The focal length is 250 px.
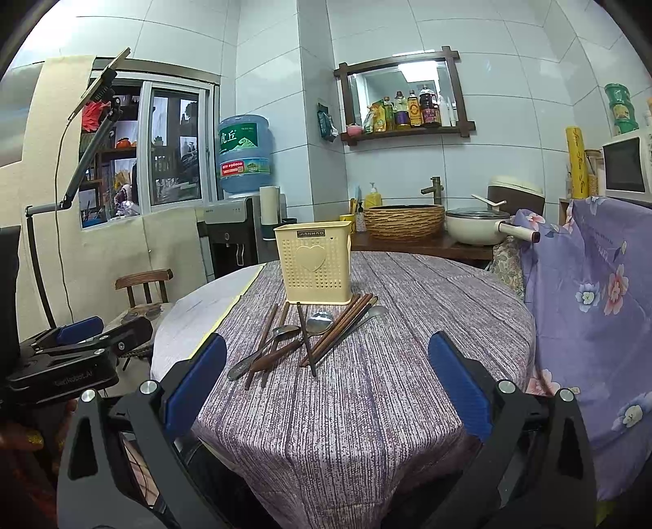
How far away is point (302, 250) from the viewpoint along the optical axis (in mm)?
470

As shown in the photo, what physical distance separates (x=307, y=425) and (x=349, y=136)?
1421 millimetres

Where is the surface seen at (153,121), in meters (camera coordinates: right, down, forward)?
(-0.868, -0.706, 0.880)

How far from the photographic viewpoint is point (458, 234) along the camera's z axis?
0.863 metres

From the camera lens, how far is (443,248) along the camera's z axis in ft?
2.881

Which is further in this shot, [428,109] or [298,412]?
[428,109]

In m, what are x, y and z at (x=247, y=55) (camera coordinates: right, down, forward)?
(-0.497, -1.307, 1.111)

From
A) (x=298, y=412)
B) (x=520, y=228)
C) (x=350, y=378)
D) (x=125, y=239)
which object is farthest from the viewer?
(x=125, y=239)

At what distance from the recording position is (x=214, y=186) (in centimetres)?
125.1

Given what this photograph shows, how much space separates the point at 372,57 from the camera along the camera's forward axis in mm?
1153

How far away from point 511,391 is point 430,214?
99.3cm

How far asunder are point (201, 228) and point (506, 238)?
4.551 ft

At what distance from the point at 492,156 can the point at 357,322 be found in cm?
123.3

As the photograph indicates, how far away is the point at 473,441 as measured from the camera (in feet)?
0.581

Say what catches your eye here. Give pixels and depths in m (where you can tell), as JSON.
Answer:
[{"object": "floral purple cloth", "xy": [591, 309]}, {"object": "pot", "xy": [479, 228], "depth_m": 0.783}, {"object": "woven basin", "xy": [404, 222], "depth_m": 0.965}]

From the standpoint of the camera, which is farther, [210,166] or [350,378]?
[210,166]

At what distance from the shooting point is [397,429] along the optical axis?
0.190 m

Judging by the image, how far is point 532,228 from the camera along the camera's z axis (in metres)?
0.646
